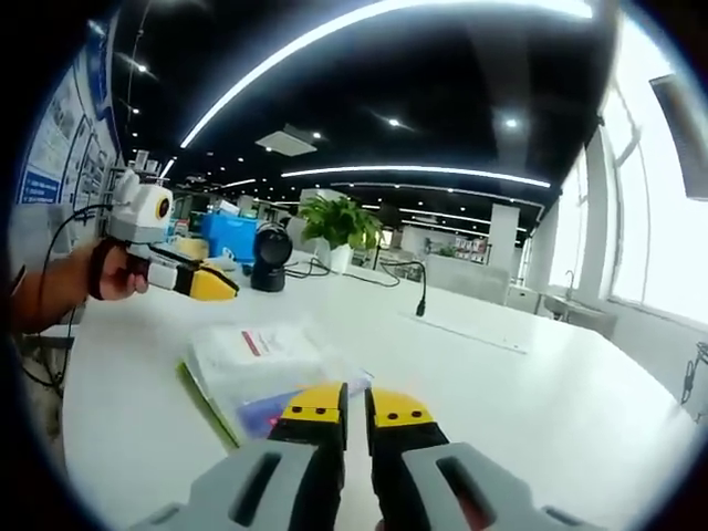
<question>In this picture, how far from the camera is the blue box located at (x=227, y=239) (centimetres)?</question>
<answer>Relative to the camera, the blue box located at (x=227, y=239) sits at a depth of 63.1 cm.</answer>
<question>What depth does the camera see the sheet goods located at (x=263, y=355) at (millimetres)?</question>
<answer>The sheet goods located at (x=263, y=355) sits 189 mm from the camera.</answer>
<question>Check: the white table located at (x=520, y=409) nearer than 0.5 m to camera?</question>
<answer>yes</answer>
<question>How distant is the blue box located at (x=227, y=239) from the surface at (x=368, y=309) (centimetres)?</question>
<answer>From the surface at (x=368, y=309) to the blue box located at (x=227, y=239) it is 49.1 cm.</answer>
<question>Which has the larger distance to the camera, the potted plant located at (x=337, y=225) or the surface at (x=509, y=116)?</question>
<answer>Ranking the potted plant located at (x=337, y=225) and the surface at (x=509, y=116) by depth, the farther comes out as the surface at (x=509, y=116).</answer>
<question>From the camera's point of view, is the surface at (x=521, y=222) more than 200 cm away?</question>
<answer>yes</answer>
